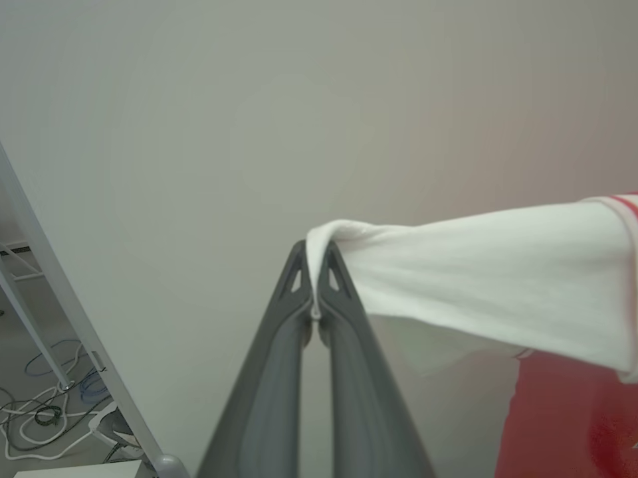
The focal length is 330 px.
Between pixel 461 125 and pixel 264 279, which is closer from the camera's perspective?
pixel 461 125

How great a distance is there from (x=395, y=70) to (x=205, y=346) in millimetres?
355

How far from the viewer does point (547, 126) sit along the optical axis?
0.286 meters

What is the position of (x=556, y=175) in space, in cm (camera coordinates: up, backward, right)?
(5.9, -30.3, 21.8)

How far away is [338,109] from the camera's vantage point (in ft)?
0.919

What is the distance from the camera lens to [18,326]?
139.0 cm

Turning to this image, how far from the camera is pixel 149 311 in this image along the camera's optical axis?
0.365 meters

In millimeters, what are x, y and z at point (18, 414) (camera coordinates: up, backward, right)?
(-533, -903, -904)

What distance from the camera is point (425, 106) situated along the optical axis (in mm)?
280

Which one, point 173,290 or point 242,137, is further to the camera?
point 173,290

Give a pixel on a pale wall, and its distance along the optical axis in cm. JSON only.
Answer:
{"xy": [277, 99], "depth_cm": 27.7}

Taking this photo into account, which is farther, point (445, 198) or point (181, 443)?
point (181, 443)

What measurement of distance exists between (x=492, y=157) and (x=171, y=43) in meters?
0.297

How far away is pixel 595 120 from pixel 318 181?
0.819ft

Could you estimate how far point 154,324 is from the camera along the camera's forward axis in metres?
0.372

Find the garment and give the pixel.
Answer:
(570, 425)

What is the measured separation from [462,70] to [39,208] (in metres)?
0.427

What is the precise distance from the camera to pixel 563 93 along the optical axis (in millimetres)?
276

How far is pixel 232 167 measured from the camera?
0.300 meters
